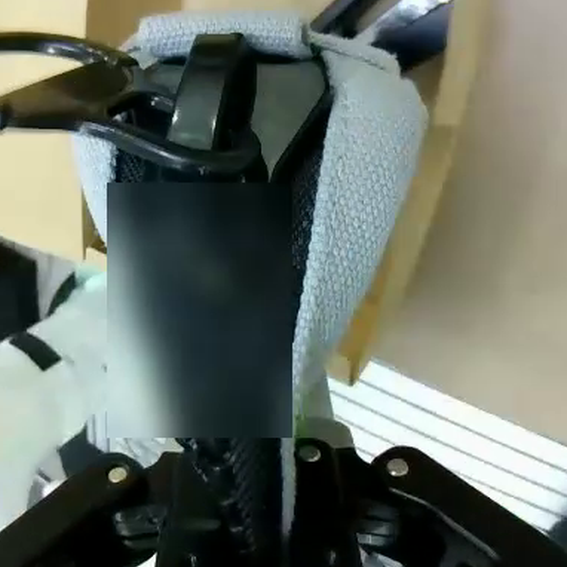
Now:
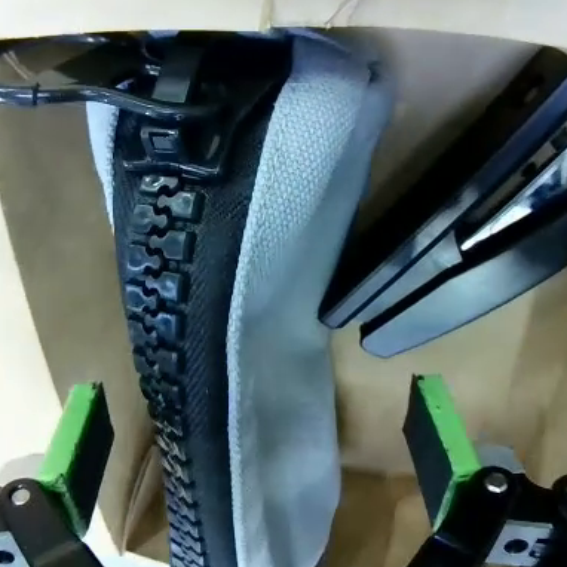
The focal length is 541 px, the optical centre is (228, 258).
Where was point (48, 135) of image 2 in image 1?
out of view
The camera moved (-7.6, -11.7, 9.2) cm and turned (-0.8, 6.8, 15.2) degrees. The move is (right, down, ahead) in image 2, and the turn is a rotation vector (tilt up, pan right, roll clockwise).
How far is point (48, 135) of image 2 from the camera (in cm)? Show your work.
Same point in image 1: out of view, so can't triangulate
Depth: about 15.1 cm
